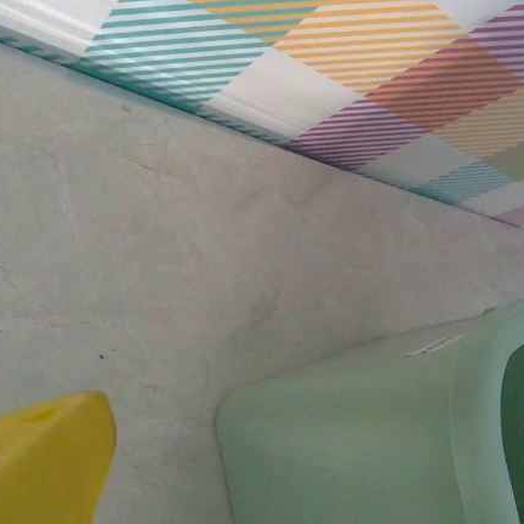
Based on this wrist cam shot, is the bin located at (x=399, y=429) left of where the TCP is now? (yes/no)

No.

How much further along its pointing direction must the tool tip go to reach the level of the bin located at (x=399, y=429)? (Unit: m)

Something like 0.062m.

